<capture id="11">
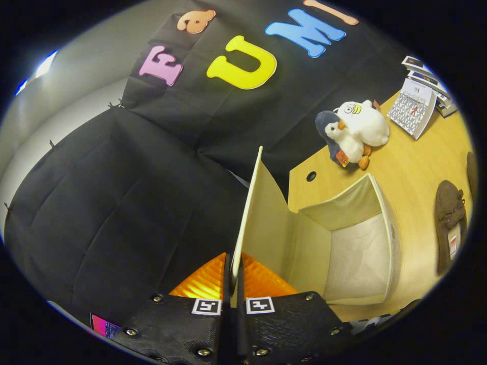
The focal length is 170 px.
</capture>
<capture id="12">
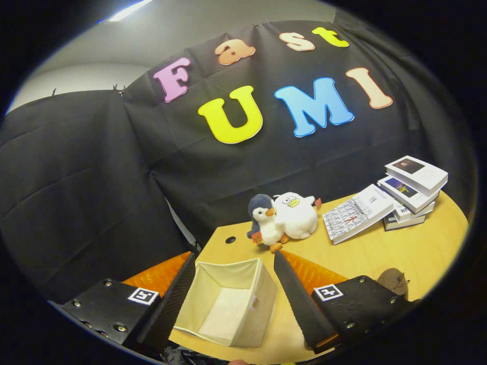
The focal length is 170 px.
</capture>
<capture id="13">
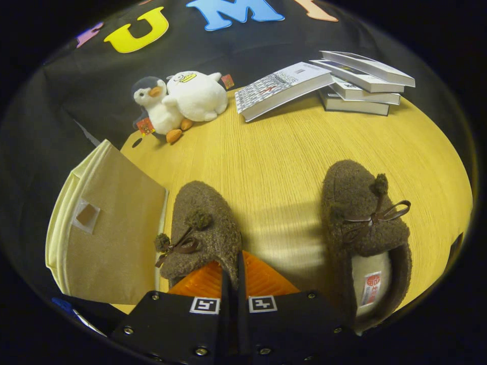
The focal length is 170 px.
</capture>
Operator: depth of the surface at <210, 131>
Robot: Maybe 39.7 cm.
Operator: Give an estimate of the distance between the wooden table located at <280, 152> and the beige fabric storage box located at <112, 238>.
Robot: About 30.9 cm.
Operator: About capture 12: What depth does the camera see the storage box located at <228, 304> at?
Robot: Approximately 38.5 cm.
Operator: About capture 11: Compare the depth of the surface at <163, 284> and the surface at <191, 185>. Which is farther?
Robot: The surface at <191, 185> is further.
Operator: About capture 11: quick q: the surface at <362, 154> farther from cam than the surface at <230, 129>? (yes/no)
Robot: no
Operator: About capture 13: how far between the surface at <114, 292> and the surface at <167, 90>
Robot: They're about 52.1 cm apart.
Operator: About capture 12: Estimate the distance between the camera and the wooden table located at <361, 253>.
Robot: Roughly 36.6 cm.
